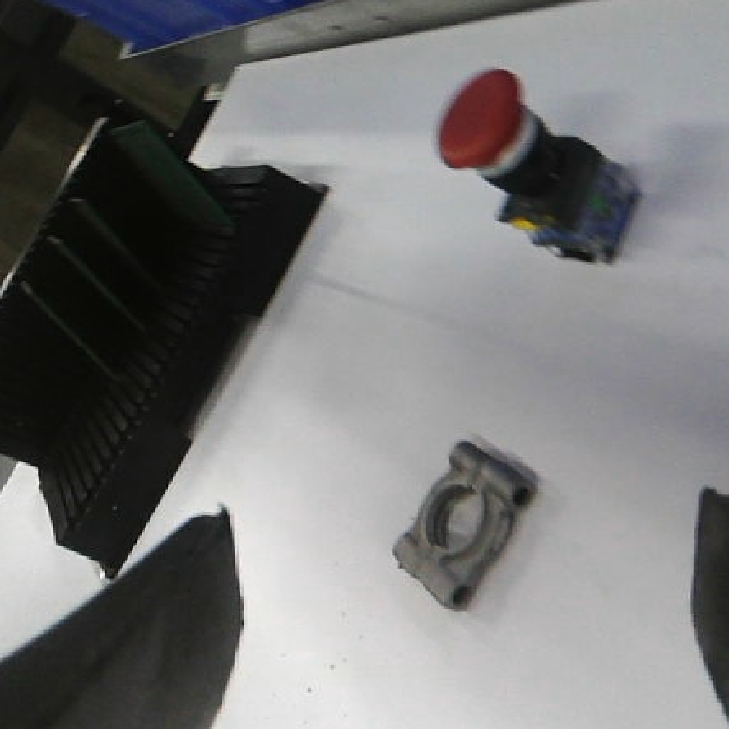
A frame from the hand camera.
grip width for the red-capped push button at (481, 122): 36 mm.
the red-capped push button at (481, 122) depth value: 277 mm.
